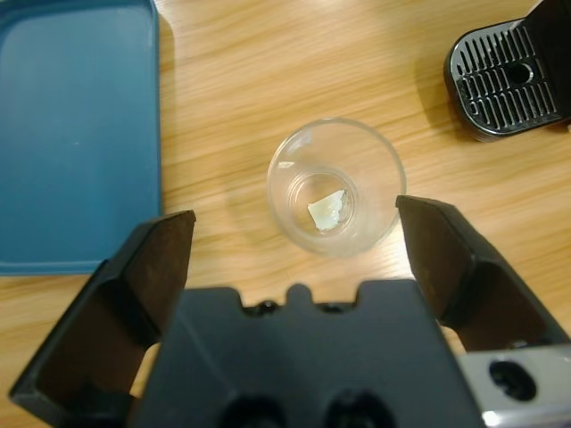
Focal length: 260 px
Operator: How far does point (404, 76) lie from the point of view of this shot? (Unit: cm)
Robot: 21.8 cm
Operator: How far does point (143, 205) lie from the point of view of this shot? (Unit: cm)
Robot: 21.5 cm
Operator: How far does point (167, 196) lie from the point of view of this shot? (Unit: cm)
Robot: 21.7 cm
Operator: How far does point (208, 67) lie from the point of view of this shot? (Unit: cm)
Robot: 21.9 cm
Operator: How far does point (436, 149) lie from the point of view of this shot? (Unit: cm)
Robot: 21.6 cm
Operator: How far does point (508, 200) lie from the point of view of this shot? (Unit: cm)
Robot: 21.5 cm
